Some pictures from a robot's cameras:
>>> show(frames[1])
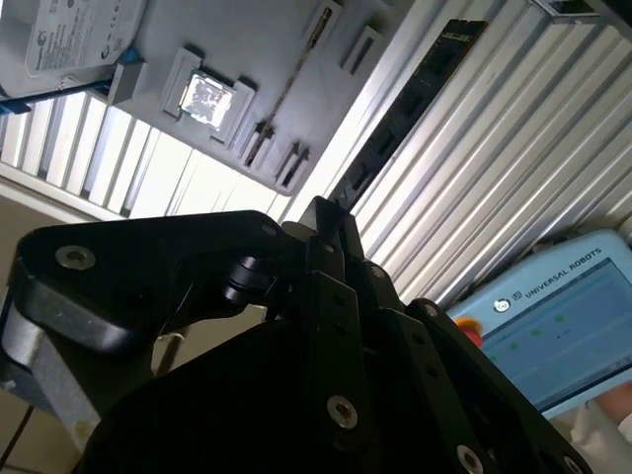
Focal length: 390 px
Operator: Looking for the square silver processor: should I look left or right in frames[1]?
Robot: Left.
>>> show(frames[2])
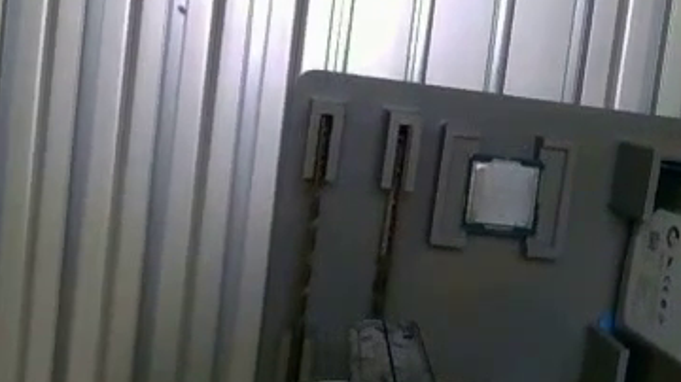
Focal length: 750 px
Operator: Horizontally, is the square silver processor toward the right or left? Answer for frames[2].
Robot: Right.
